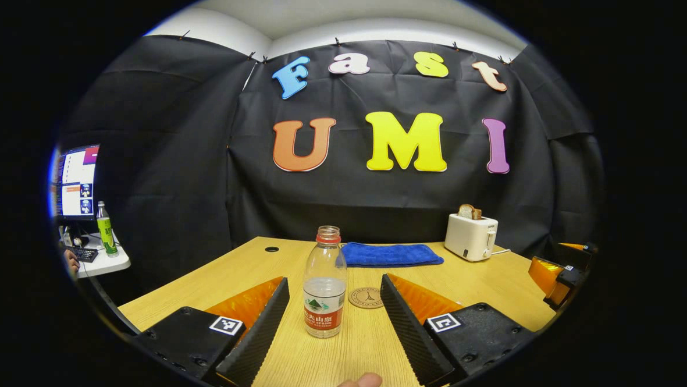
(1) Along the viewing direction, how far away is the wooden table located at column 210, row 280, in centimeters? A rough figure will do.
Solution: 32
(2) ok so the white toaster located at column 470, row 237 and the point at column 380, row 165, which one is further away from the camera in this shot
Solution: point at column 380, row 165
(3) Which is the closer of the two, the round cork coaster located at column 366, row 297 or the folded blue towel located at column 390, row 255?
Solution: round cork coaster
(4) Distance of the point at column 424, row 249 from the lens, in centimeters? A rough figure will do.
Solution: 56
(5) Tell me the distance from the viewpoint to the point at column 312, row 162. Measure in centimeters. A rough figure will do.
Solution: 75
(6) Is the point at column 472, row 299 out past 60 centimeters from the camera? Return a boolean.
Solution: False
